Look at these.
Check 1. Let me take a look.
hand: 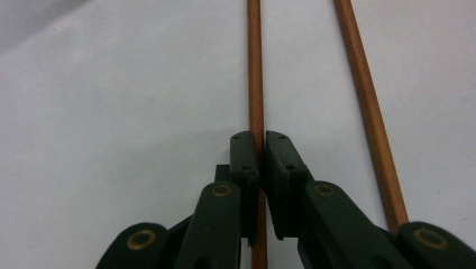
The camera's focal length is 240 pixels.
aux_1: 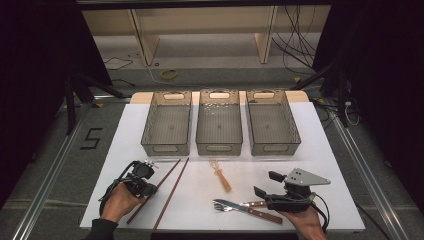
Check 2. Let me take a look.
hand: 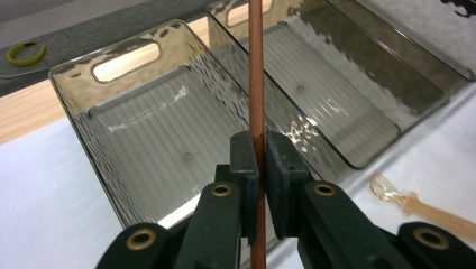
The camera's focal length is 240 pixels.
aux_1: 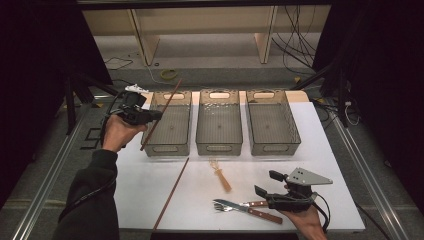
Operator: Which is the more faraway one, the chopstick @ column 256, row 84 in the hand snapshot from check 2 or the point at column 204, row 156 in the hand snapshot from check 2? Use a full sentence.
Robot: Comparing how far the chopstick @ column 256, row 84 in the hand snapshot from check 2 and the point at column 204, row 156 in the hand snapshot from check 2 are from the camera, the farther is the point at column 204, row 156 in the hand snapshot from check 2.
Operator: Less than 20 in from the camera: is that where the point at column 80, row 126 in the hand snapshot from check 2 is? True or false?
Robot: true
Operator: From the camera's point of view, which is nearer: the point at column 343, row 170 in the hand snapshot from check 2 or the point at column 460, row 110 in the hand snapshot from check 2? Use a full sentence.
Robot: Between the point at column 460, row 110 in the hand snapshot from check 2 and the point at column 343, row 170 in the hand snapshot from check 2, the nearer to the camera turns out to be the point at column 343, row 170 in the hand snapshot from check 2.
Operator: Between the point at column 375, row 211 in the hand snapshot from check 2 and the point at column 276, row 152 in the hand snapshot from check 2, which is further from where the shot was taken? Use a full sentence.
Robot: Between the point at column 276, row 152 in the hand snapshot from check 2 and the point at column 375, row 211 in the hand snapshot from check 2, the greater distance from the camera belongs to the point at column 375, row 211 in the hand snapshot from check 2.
